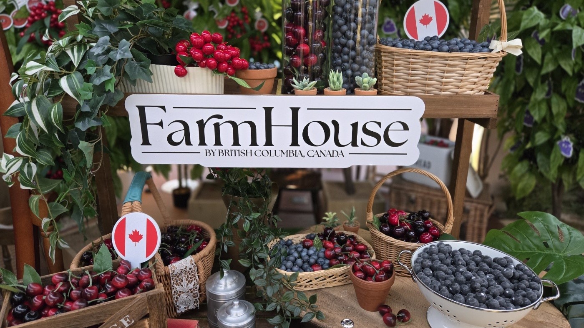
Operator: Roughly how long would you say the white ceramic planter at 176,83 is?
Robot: 0.25 metres.
